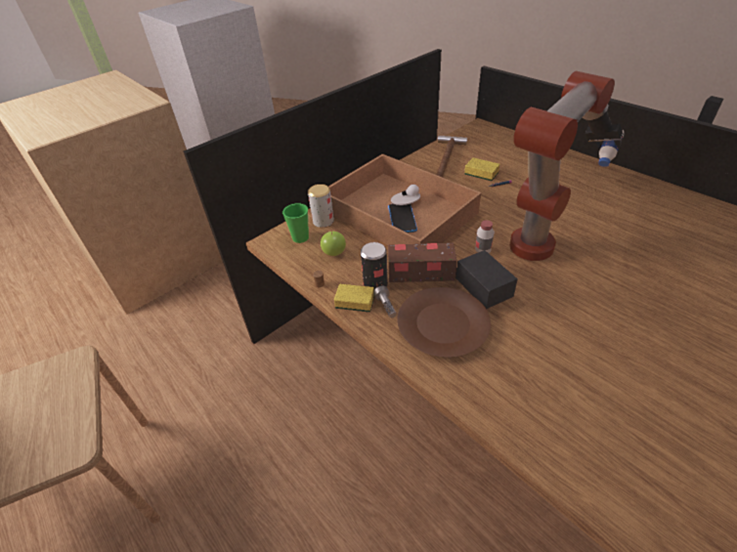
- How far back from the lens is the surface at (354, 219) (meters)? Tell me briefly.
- 1.4 m or so.
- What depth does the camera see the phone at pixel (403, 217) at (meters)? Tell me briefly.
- 1.4 m or so.
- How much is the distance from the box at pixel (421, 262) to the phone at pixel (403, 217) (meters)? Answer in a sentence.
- They're about 0.3 m apart.
